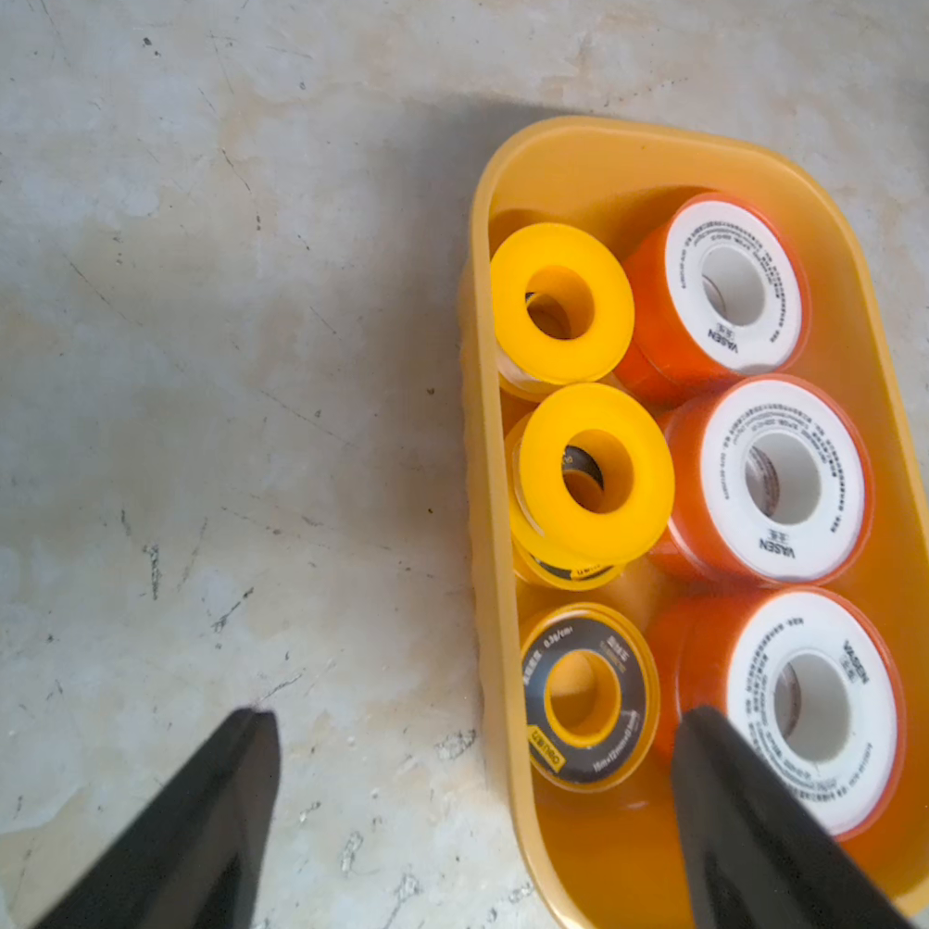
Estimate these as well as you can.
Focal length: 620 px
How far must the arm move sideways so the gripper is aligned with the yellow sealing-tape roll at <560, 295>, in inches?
Close to 1.1 in to the right.
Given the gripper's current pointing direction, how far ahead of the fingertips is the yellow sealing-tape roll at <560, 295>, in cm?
Approx. 16.3 cm.
